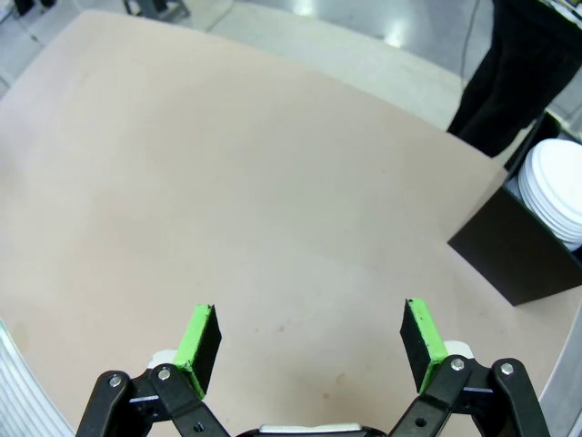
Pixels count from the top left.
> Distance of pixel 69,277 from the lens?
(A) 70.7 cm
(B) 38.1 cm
(B) 38.1 cm
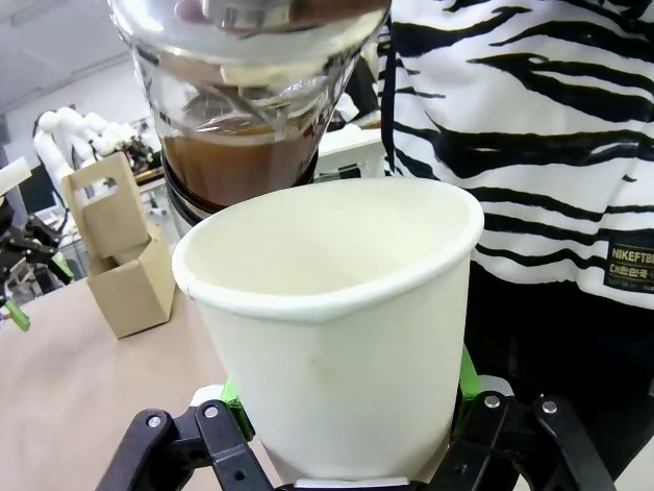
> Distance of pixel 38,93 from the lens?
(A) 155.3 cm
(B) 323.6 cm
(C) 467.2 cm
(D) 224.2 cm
(C) 467.2 cm
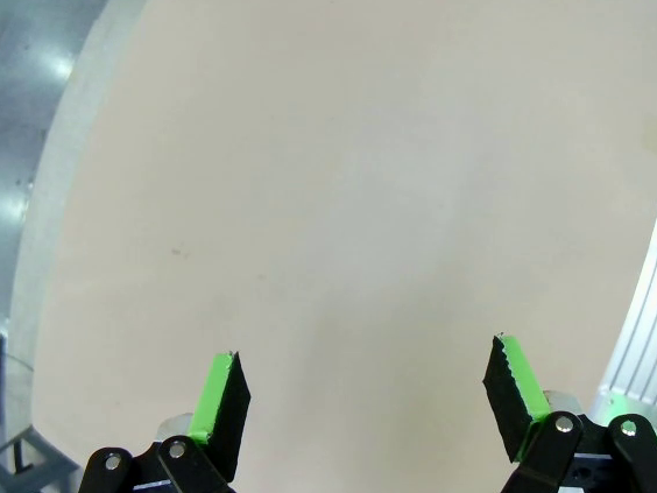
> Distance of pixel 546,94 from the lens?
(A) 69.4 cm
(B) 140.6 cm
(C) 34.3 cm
(C) 34.3 cm
